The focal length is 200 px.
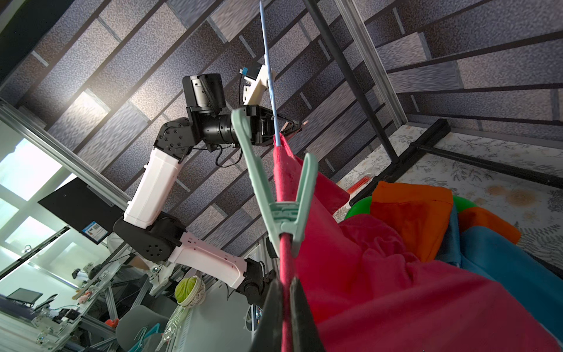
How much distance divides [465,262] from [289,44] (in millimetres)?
716

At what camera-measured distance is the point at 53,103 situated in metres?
0.594

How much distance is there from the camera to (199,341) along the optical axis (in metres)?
0.721

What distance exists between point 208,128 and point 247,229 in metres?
0.574

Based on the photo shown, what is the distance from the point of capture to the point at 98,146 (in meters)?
0.656

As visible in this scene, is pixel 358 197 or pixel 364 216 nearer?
pixel 364 216

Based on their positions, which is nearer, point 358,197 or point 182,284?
point 358,197

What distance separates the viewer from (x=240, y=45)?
0.644m

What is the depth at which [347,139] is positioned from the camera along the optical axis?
842 millimetres

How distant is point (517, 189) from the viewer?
15.79 inches

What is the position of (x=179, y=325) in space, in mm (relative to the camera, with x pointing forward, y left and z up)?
(847, 452, -595)

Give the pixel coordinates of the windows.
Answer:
(28, 170)

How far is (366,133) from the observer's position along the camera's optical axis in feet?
2.797

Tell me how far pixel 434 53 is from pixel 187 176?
34.46 inches

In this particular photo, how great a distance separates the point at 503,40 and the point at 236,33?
668 millimetres

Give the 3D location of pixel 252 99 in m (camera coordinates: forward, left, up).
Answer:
(0.387, 0.063, 0.142)

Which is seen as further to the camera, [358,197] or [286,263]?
[358,197]

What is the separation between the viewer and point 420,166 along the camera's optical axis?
1.968ft
